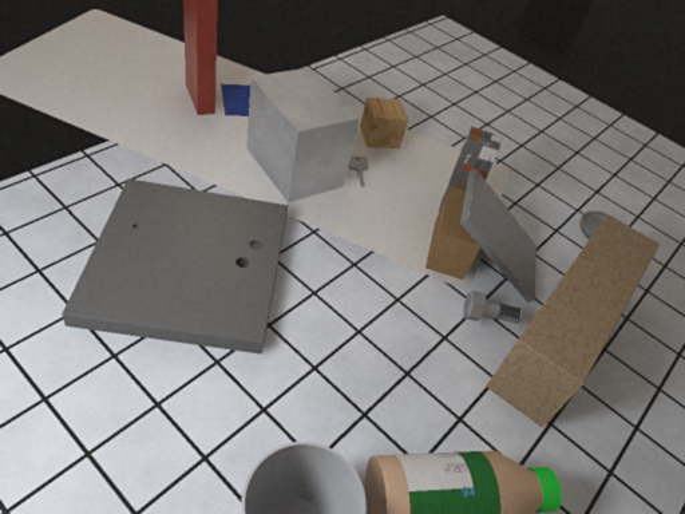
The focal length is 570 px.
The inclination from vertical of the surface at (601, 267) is 90 degrees.
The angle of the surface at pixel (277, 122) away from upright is 0 degrees.
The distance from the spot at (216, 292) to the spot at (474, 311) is 23.2 cm.
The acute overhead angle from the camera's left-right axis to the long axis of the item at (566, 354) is 52 degrees.
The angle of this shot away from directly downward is 44 degrees.
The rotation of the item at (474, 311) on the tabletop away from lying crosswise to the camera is 8 degrees.
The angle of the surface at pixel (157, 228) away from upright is 90 degrees.
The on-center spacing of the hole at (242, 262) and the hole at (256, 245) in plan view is 2.5 cm.
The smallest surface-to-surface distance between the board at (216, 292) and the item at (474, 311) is 17.9 cm.
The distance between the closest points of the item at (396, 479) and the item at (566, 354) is 5.3 cm.
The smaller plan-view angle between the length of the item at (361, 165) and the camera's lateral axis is 84 degrees.
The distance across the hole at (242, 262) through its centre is 1.2 cm.
